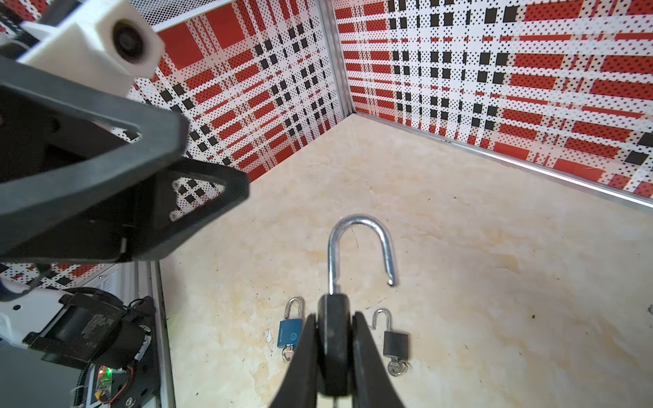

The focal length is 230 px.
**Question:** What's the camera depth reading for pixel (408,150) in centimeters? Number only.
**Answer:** 59.2

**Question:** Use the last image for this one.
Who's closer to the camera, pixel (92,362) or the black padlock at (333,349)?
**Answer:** black padlock at (333,349)

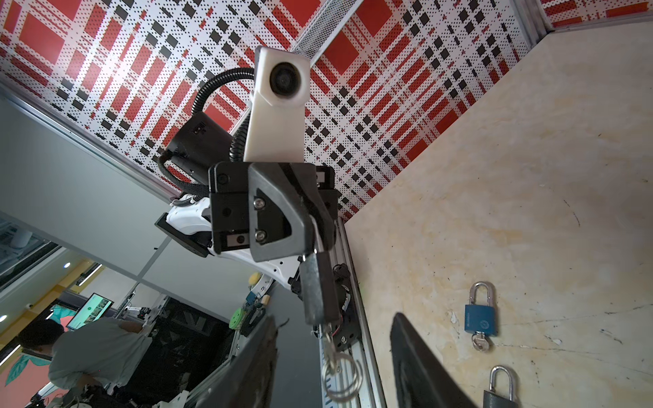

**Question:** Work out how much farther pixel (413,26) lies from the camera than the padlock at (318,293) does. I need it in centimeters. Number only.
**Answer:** 49.0

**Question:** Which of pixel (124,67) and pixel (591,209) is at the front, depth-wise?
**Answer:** pixel (591,209)

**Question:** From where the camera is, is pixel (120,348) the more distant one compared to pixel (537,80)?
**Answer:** yes

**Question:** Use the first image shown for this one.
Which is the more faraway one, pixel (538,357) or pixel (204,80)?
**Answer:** pixel (204,80)

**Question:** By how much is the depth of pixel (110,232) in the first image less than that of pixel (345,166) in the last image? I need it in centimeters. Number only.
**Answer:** 61.9

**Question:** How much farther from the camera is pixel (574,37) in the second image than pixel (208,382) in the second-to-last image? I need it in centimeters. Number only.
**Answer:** 14.6

